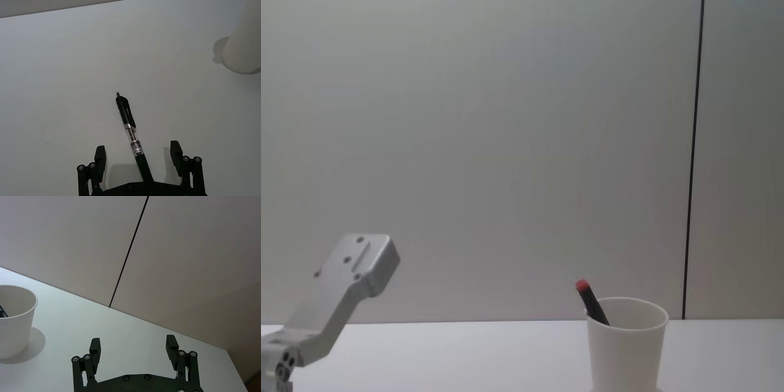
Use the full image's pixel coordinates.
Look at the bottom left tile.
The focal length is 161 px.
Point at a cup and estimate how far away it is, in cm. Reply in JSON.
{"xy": [14, 319], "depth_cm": 23.9}
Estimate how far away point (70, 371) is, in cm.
31.9
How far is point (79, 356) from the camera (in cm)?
35.2
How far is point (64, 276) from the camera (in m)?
0.498
